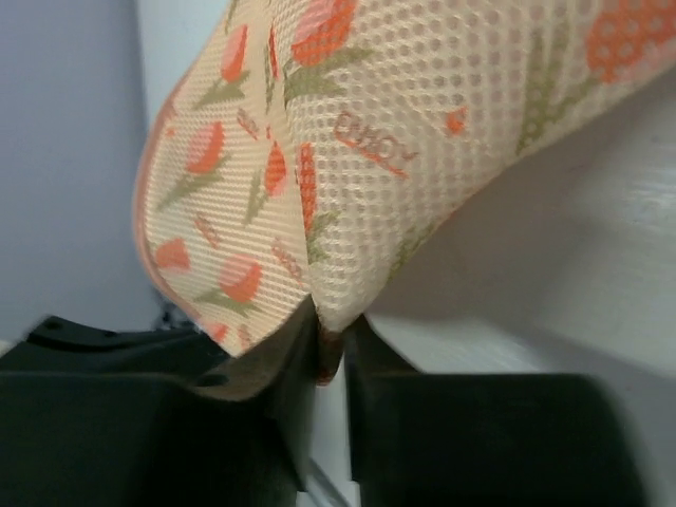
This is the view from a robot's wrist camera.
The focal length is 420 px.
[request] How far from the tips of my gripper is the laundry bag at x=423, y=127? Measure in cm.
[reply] approximately 7.2 cm
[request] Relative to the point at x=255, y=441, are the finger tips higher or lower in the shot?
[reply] higher
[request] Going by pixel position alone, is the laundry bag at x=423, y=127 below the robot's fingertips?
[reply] no
